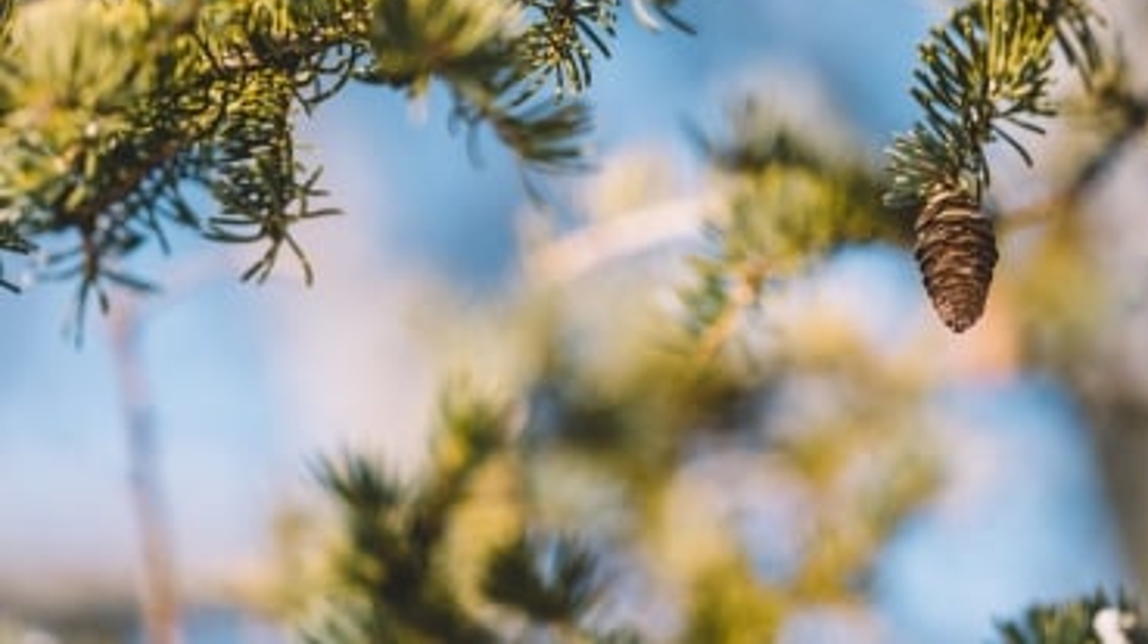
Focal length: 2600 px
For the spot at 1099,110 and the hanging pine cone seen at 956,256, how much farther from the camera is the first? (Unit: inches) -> Approx. 7.2 inches
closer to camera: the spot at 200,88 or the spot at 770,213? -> The spot at 200,88
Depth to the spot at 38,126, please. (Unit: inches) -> Approx. 24.9 inches
